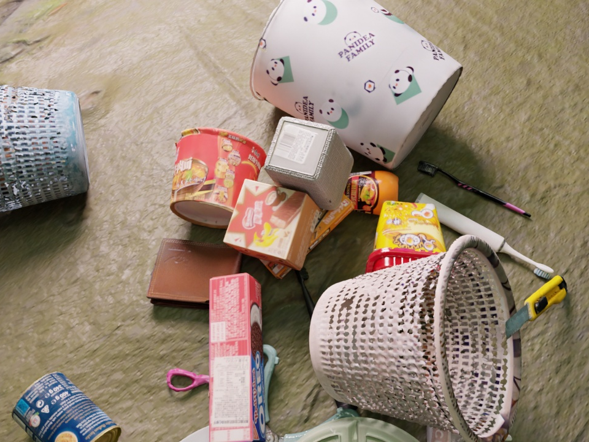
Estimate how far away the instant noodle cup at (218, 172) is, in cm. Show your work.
Opposite edges: (217, 128), (217, 228)
True size ≈ 14.5 cm
Apparent size = 228 − 128 = 100 px
Focal length ≈ 560 px
Depth = focal length × true size ÷ apparent size = 560 × 14.5 ÷ 100 = 81.2 cm
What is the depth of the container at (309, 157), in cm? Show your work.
Opposite edges: (268, 150), (349, 176)
True size ≈ 11.5 cm
Apparent size = √((349 − 268)² + (176 − 150)²) = 85 px
Depth = focal length × true size ÷ apparent size = 560 × 11.5 ÷ 85 = 75.8 cm
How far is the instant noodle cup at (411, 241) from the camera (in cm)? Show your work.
Opposite edges: (373, 245), (445, 245)
True size ≈ 10.0 cm
Apparent size = 445 − 373 = 72 px
Depth = focal length × true size ÷ apparent size = 560 × 10.0 ÷ 72 = 77.8 cm
